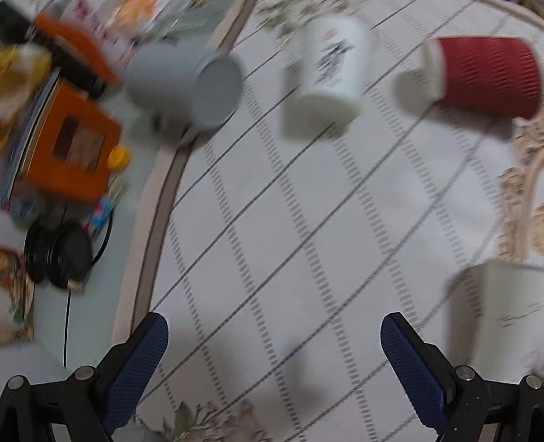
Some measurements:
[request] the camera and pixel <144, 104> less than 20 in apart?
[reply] Yes
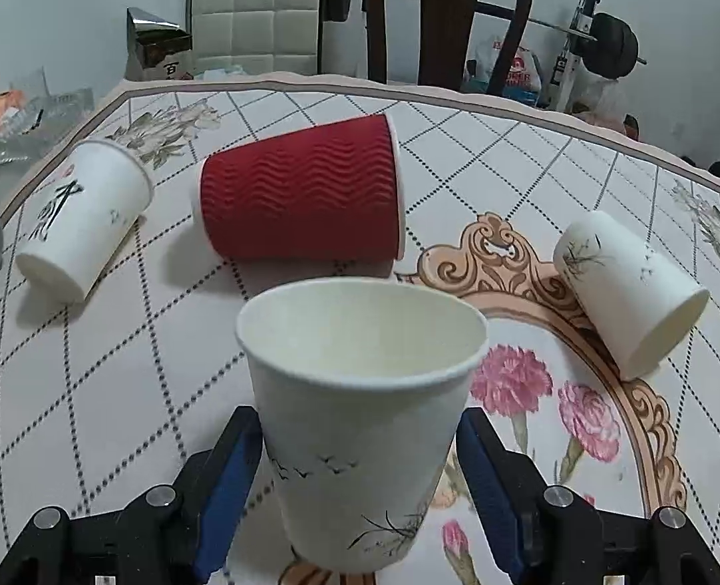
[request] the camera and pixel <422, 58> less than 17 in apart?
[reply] No
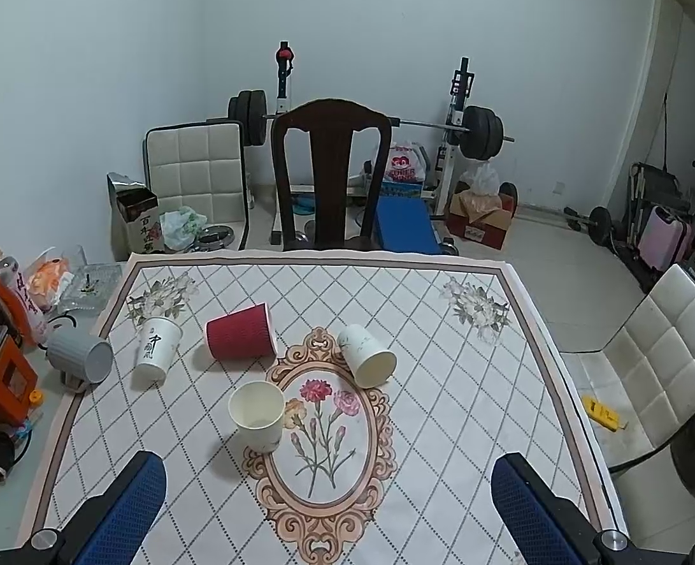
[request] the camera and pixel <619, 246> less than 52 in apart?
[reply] No
